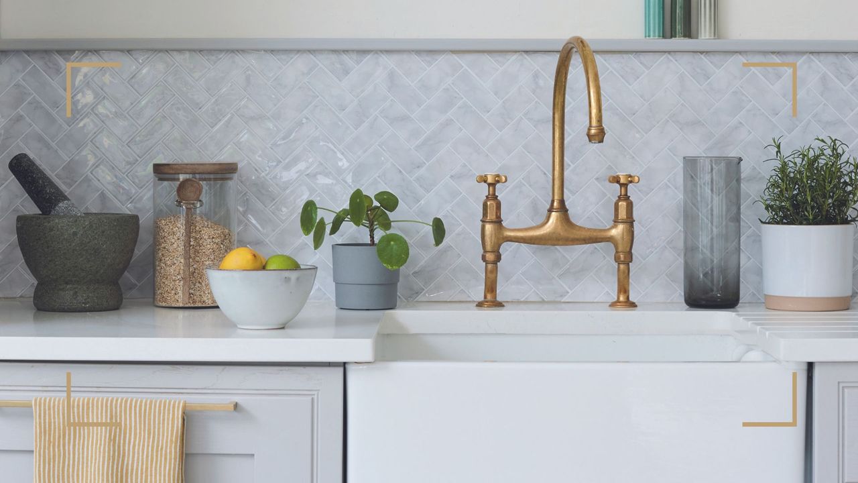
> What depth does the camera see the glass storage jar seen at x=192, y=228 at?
Approximately 1.9 meters
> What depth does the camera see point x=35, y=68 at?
Approximately 2.0 meters
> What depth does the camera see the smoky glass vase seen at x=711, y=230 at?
Approximately 1.9 meters
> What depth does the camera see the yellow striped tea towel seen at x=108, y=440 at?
Approximately 1.5 meters
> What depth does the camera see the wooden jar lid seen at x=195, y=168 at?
Approximately 1.9 meters
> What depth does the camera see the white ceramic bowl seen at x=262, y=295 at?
Approximately 1.6 meters
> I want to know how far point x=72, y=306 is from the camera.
Approximately 1.8 meters
